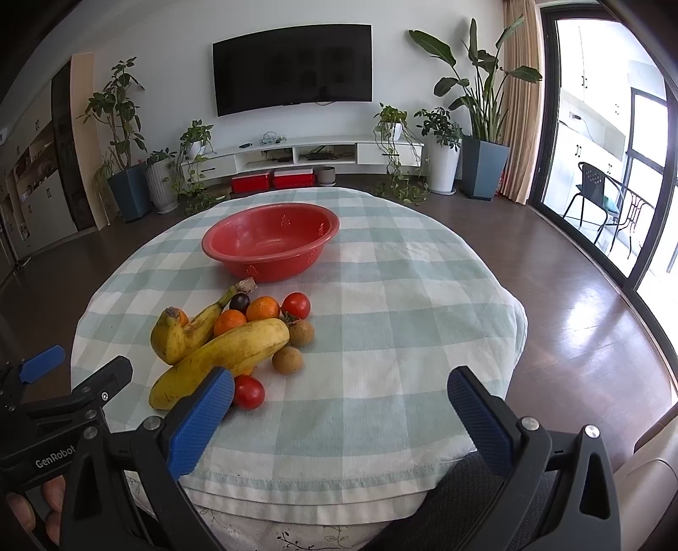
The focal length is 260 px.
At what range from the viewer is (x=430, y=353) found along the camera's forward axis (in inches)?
9.05

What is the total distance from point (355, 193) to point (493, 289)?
1.305ft

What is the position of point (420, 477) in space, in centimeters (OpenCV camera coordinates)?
(5.7, 12.8, 14.3)

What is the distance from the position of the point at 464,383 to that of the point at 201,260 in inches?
15.68

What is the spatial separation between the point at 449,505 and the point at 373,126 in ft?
7.815

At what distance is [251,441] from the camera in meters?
0.167

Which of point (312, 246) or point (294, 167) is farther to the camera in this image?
point (294, 167)

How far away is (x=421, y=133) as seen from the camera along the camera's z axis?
1786mm

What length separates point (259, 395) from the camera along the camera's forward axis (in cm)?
18.4

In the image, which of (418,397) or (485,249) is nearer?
(418,397)

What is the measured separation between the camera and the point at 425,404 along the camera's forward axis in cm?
19.0

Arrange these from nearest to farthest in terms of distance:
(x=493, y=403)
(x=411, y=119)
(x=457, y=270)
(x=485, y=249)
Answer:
(x=493, y=403)
(x=457, y=270)
(x=485, y=249)
(x=411, y=119)

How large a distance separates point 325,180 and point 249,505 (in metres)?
2.191

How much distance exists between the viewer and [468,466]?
0.445 ft

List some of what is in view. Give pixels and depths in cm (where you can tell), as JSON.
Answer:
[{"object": "green-and-white checked cloth", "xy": [403, 339], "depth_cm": 24.5}, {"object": "glass doors", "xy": [610, 178]}, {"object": "floor", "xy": [593, 314]}]

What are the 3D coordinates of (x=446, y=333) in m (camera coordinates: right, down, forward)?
(0.109, 0.040, 0.247)

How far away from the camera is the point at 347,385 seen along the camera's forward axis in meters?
0.208

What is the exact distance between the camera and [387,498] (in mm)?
132
